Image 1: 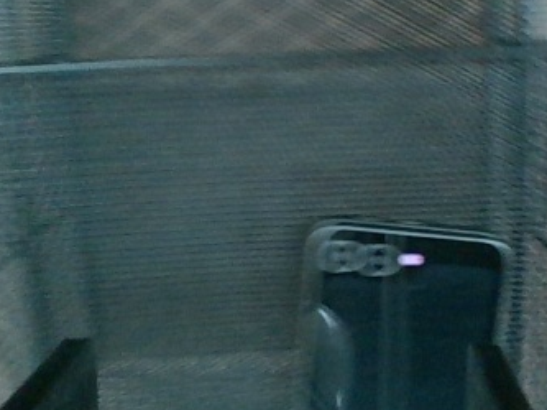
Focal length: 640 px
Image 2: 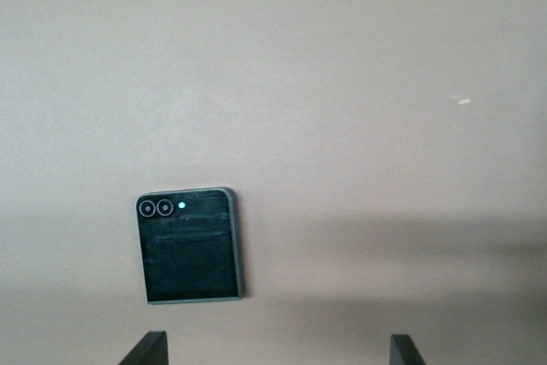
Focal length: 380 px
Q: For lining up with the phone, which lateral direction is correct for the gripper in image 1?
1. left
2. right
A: 2. right
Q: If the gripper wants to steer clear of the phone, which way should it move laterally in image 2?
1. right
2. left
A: 1. right
